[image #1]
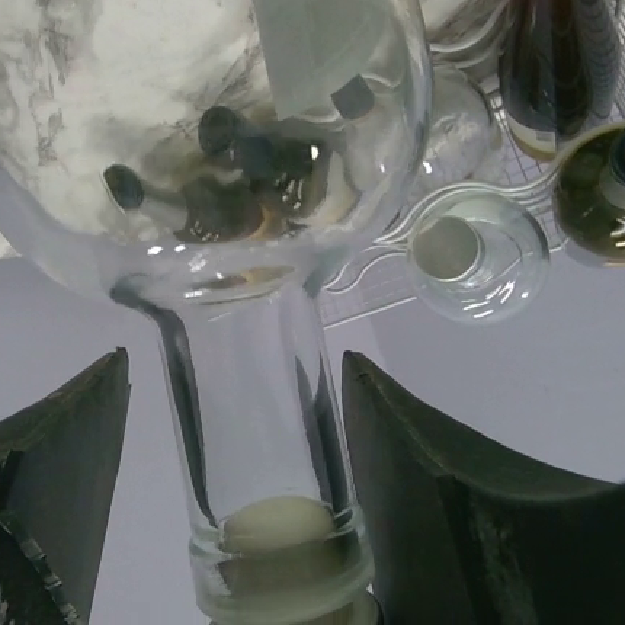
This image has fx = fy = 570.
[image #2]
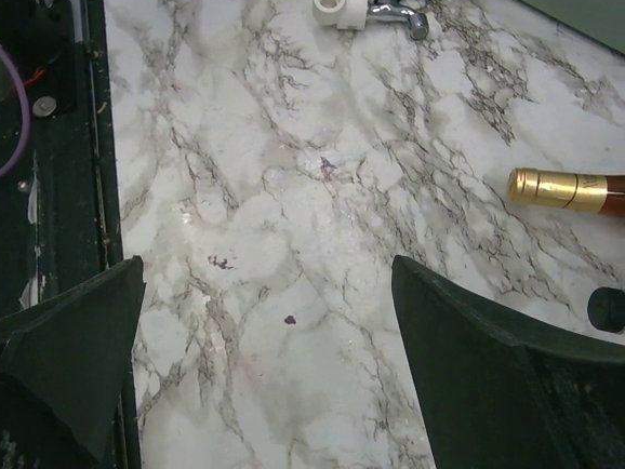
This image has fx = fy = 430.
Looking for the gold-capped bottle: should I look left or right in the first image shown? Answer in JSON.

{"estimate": "right"}

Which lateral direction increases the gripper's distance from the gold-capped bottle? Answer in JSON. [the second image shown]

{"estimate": "left"}

